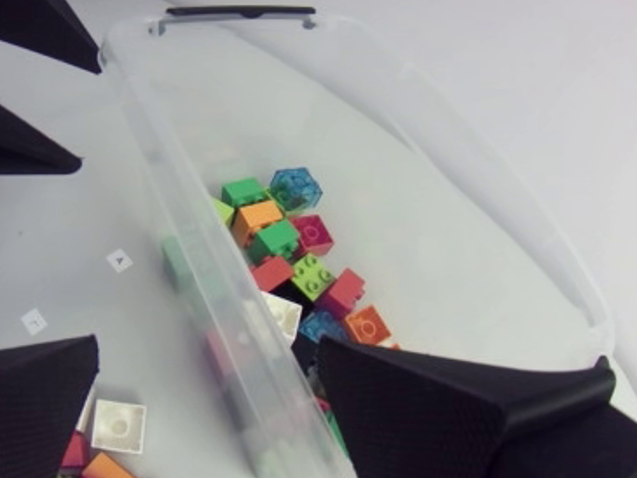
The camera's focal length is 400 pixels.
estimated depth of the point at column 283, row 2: 0.50 m
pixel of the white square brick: column 119, row 424
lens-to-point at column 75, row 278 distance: 0.26 m
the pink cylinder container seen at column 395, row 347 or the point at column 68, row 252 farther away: not visible
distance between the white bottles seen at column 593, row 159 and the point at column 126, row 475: white bottles not found
